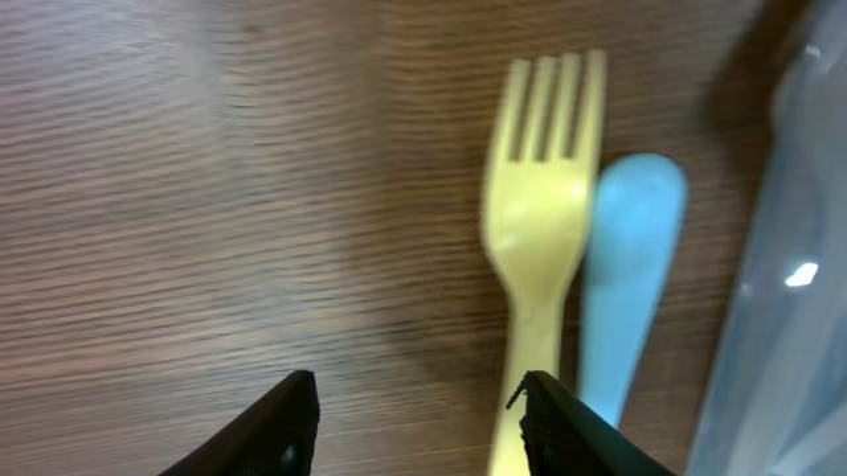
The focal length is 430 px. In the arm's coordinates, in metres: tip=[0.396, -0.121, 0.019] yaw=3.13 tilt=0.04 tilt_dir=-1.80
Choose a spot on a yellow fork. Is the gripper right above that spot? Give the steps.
Yellow fork: at (543, 163)
Spot straight below the gripper: (419, 313)
Gap right in the image ≈ 0.028 m
Gap up in the image ≈ 0.045 m
Image right, in the arm's axes = (cos(yaw), sin(yaw)) = (cos(3.13), sin(3.13)) = (-1.000, 0.012)
Image up, in the arm's axes = (-sin(yaw), cos(yaw)) = (-0.012, -1.000)
Move = gap right × image right + gap up × image up = 0.028 × (-1.000, 0.012) + 0.045 × (-0.012, -1.000) = (-0.029, -0.045) m
Target = tip + move = (0.396, -0.121) + (-0.029, -0.045) = (0.367, -0.166) m
Length of the move = √((-0.029)² + (-0.045)²) = 0.054 m
Lined up (within 0.02 m)? 0.054 ≥ 0.02, so no
